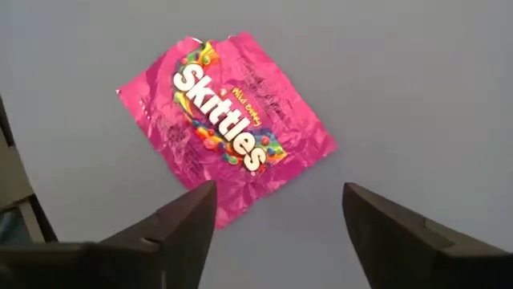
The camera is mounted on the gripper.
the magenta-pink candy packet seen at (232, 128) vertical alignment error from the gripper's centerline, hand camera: up: 1.8 centimetres
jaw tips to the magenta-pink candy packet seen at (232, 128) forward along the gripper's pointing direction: 3.0 centimetres
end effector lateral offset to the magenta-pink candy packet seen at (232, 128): left: 2.4 centimetres
